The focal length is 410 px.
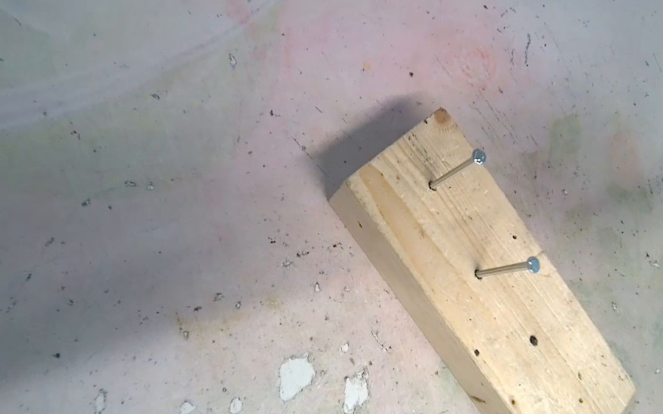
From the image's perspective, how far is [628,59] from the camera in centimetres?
34.6

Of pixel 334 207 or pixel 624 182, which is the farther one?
pixel 624 182

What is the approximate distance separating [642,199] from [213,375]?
34.5cm

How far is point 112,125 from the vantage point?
0.23 metres

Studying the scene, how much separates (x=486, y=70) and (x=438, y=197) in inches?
5.35

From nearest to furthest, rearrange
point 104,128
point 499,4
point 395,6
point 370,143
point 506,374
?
point 506,374 → point 104,128 → point 370,143 → point 395,6 → point 499,4

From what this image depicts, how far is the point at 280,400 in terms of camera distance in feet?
0.71

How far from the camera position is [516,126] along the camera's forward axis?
296 mm

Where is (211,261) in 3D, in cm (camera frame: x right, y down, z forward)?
(-6.1, 2.8, 22.5)

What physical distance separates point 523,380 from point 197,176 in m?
0.20

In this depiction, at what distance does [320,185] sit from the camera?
248 mm

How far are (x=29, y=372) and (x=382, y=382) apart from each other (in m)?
0.17

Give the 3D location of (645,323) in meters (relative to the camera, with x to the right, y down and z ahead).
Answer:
(0.245, 0.085, 0.285)

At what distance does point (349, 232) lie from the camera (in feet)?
0.80

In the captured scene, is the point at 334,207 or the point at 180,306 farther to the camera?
the point at 334,207

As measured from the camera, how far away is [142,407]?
20.3 centimetres

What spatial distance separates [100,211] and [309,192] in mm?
105

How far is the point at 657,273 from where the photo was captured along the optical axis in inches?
11.78

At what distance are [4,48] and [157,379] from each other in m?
0.17

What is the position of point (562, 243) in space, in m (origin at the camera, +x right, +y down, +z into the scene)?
(0.172, 0.026, 0.282)

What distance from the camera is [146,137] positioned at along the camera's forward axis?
0.23m

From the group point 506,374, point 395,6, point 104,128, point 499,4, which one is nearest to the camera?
point 506,374

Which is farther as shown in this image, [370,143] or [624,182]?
[624,182]
